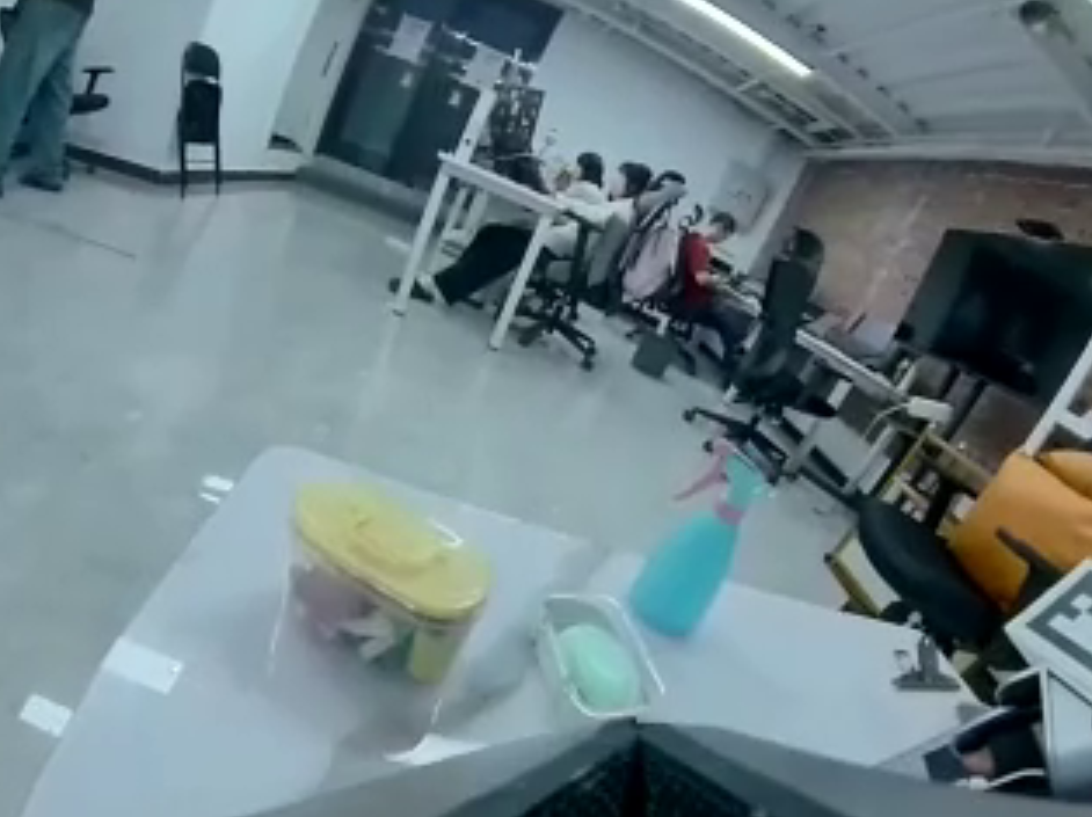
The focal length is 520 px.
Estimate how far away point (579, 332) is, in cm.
310.3
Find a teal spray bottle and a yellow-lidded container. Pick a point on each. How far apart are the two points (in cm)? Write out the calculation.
Teal spray bottle: pixel (686, 568), depth ~ 50.0 cm
Yellow-lidded container: pixel (384, 582), depth ~ 29.5 cm
Difference in the image plane ~ 20.6 cm
Depth difference = 50.0 - 29.5 = 20.5 cm
Total distance = sqrt(difference in the image plane**2 + depth difference**2) = sqrt(20.6**2 + 20.5**2) = 29.1 cm
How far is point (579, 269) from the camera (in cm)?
261.4
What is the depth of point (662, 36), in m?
3.983
